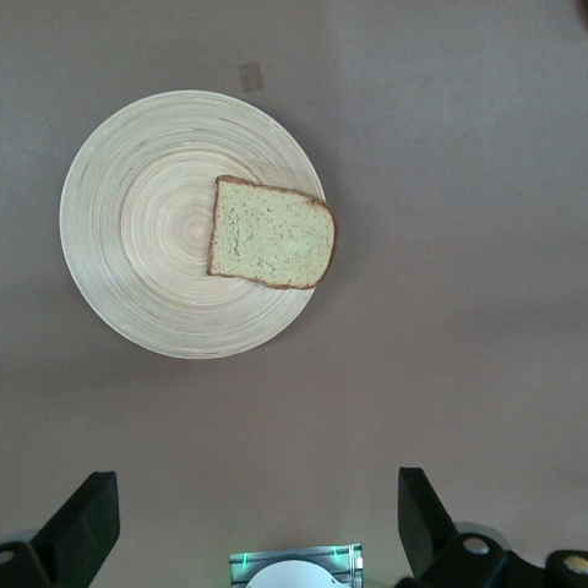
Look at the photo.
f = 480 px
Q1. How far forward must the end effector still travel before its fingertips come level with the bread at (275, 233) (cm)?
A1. 37.6 centimetres

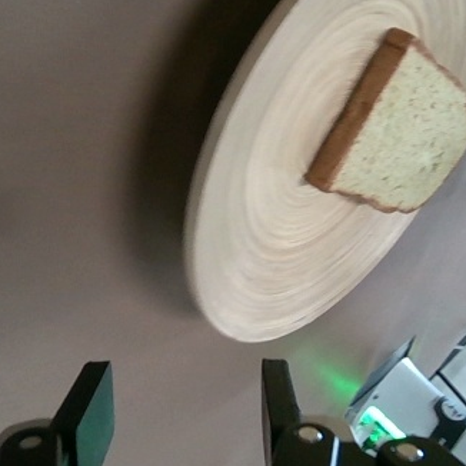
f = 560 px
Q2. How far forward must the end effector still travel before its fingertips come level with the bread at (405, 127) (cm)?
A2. 20.4 centimetres

